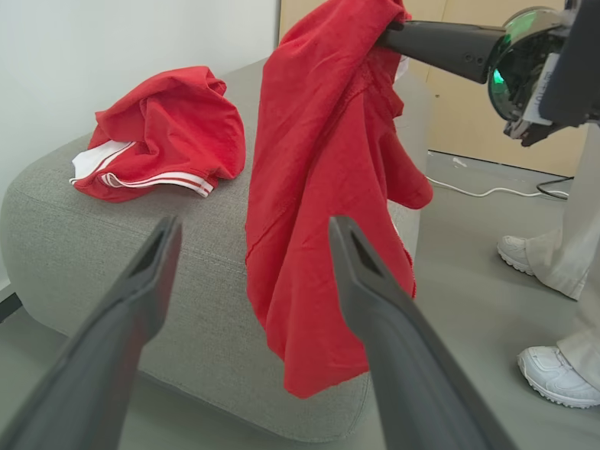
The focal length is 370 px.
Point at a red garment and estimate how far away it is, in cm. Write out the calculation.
Position in the image: (168, 138)
Edges: (152, 77), (159, 183)
Apparent size = sqrt((159 - 152)^2 + (183 - 77)^2) = 106 px
True size: about 12.5 cm
Depth = focal length * true size / apparent size = 370 * 12.5 / 106 = 43.6 cm
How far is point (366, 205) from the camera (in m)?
0.226
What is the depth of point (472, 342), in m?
0.704
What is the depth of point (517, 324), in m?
0.748
